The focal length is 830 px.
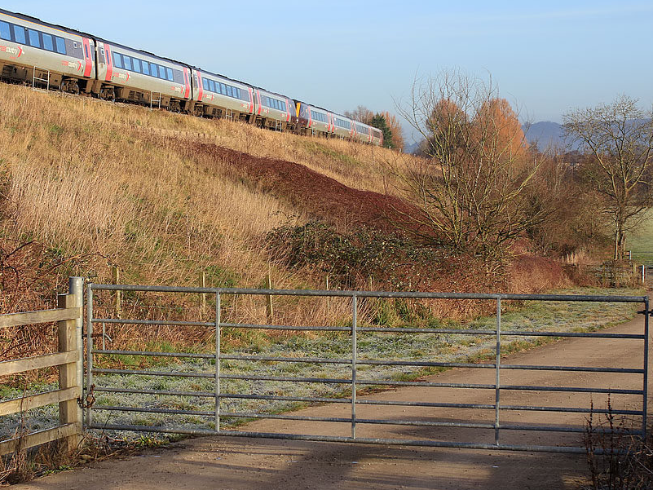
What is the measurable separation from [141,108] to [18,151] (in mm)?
16756

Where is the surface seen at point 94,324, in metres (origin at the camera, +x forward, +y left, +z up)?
(13.32, 3.78, -1.30)

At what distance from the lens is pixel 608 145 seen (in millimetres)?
51207

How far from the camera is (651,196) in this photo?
166 feet

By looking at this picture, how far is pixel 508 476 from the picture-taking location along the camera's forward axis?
749cm

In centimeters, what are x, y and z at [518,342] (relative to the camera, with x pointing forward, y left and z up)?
(1844, -418, -213)

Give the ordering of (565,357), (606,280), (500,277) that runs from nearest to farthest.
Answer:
(565,357)
(500,277)
(606,280)

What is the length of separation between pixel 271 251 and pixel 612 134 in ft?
117

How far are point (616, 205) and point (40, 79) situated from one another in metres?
33.2

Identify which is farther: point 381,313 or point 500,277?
point 500,277

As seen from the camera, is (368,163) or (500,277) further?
(368,163)

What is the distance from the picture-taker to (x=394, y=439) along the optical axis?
822cm

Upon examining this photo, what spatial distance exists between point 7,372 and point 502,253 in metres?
20.5

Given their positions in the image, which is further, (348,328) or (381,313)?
(381,313)

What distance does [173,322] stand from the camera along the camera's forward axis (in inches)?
320

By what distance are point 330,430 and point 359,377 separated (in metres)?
3.62

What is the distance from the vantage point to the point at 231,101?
49424 millimetres

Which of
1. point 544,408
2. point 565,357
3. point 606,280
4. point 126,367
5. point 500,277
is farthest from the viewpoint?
point 606,280

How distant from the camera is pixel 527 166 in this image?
3225cm

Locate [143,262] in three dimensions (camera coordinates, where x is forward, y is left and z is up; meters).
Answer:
(17.19, 3.84, -0.36)

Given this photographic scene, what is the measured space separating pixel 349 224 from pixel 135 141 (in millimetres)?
8021

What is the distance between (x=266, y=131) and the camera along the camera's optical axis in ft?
151

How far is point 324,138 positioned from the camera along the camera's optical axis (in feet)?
186
